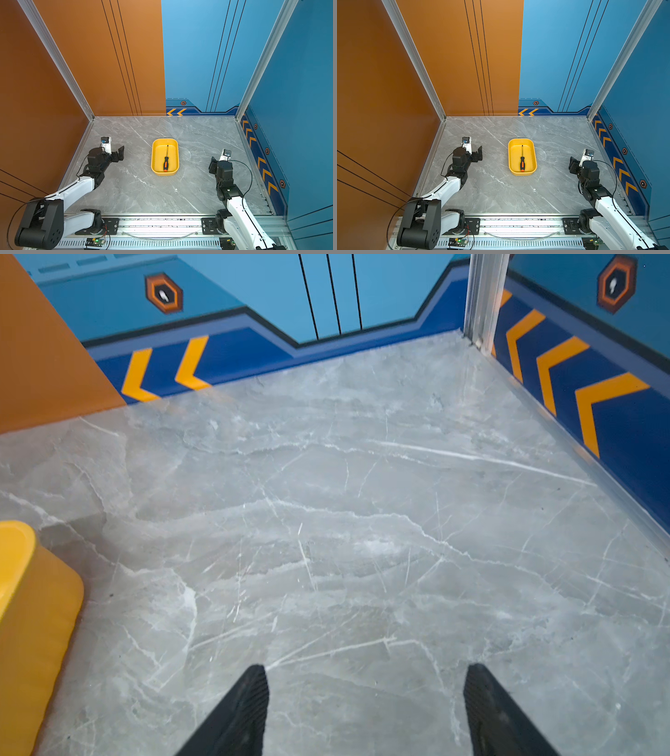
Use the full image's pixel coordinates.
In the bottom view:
The side-to-side move that centers the gripper on the bin at [13, 618] is 229 millimeters left.
For the fingertips to be even with the bin at [13, 618], the arm must advance 86 millimeters.
